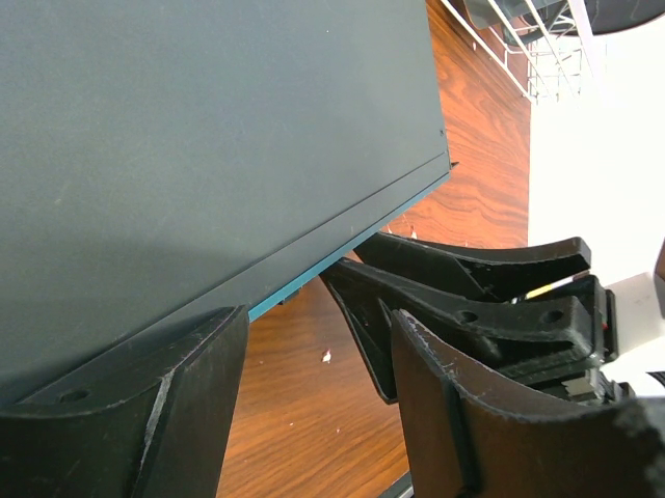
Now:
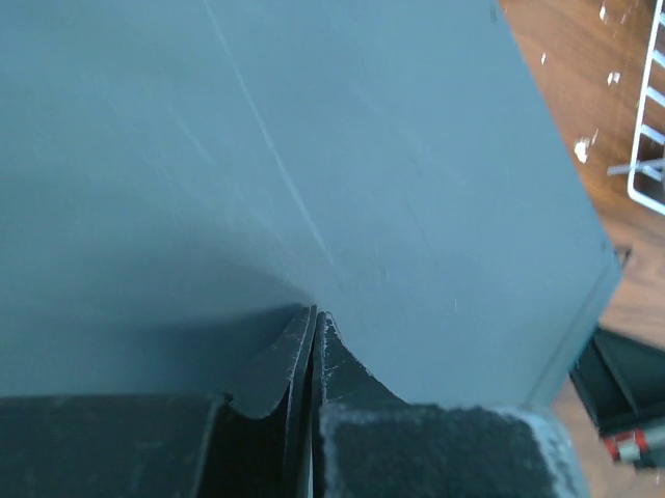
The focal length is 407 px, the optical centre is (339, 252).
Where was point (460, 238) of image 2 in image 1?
out of view
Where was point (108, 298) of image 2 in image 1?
out of view
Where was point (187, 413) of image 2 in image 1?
on the gripper
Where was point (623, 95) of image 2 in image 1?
out of view
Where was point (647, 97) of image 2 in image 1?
out of view
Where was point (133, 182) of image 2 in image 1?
out of view
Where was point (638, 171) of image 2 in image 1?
out of view
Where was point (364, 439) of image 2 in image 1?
on the gripper
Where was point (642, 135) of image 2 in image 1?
out of view
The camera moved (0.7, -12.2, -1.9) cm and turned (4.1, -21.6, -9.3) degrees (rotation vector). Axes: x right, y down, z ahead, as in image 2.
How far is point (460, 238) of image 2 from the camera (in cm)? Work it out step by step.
Match in image 1: out of view, so can't triangulate
Depth ≈ 19.4 cm
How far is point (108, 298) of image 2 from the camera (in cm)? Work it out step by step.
Match in image 1: out of view, so can't triangulate
Depth ≈ 11.0 cm
